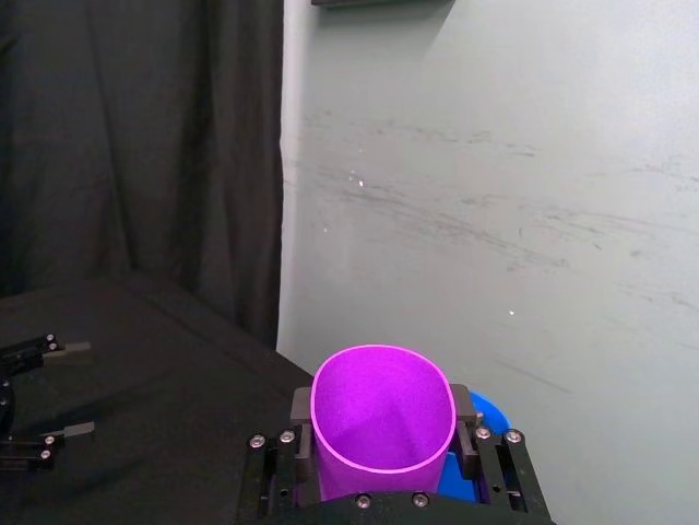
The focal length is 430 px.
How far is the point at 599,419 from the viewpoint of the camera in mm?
609

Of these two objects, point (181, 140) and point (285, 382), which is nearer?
point (285, 382)

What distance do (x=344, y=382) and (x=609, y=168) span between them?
1.688 ft

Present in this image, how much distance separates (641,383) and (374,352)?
55.9 cm

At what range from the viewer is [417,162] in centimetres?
71.1

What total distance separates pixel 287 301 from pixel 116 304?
0.422 m

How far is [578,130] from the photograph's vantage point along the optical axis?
0.543 m

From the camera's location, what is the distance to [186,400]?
0.487 metres

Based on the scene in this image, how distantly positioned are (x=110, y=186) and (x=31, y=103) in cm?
15.8

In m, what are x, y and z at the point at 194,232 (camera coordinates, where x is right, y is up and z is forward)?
(-0.306, 0.061, 0.855)

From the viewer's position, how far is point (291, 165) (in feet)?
3.016

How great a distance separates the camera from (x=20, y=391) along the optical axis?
479mm

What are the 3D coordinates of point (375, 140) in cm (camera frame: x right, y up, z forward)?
(4.7, 21.7, 76.0)

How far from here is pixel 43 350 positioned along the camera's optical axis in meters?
0.346

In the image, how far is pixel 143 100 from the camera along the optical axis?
708 millimetres

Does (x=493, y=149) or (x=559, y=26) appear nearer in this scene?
(x=559, y=26)

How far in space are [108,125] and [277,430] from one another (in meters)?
0.559

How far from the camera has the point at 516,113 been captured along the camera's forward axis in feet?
1.932

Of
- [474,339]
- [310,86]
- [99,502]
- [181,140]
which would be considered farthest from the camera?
[310,86]

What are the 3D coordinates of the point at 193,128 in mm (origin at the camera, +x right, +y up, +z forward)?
(-282, 245, 780)

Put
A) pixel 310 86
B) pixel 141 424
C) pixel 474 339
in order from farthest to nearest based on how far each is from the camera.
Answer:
pixel 310 86 → pixel 474 339 → pixel 141 424

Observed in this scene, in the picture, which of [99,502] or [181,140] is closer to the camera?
[99,502]

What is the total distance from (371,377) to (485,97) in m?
0.557
